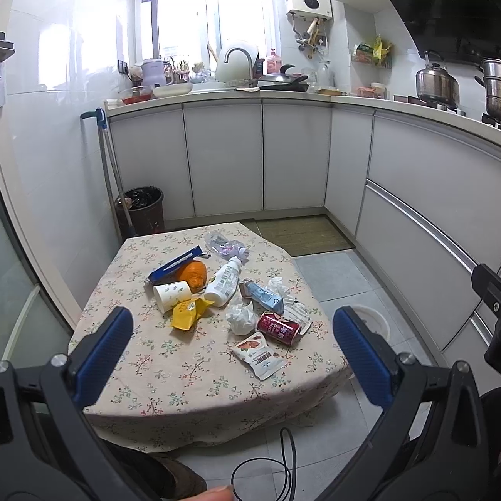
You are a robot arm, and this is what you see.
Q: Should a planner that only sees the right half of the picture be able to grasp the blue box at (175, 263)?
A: No.
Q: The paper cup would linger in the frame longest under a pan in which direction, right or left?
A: Left.
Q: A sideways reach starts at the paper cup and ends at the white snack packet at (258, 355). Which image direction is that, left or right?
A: Right.
